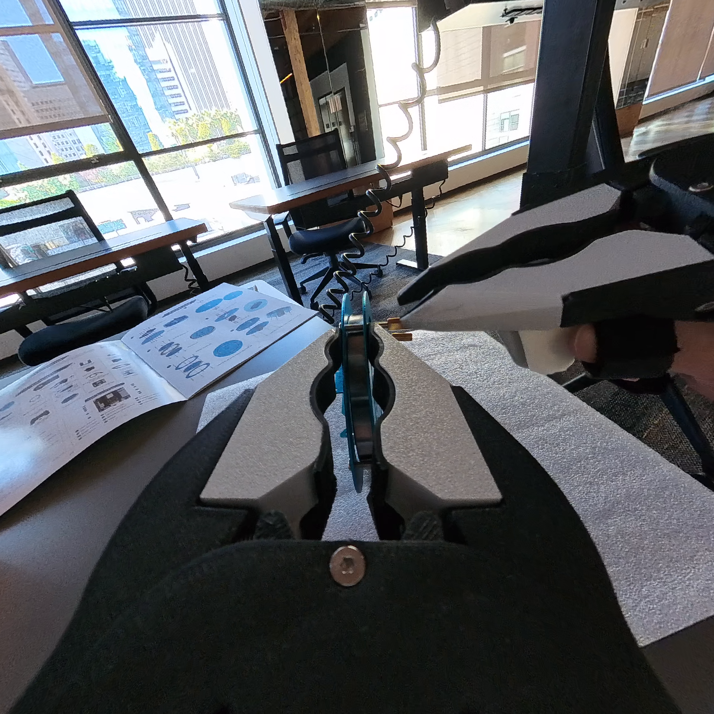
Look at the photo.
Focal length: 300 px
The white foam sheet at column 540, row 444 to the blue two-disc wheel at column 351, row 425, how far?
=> I get 14.2 cm.
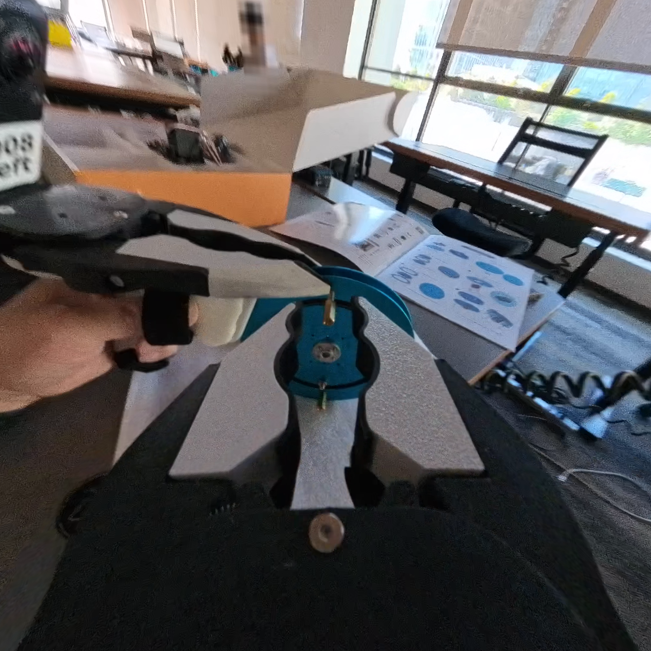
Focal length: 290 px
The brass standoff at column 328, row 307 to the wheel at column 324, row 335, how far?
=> I get 3.9 cm.
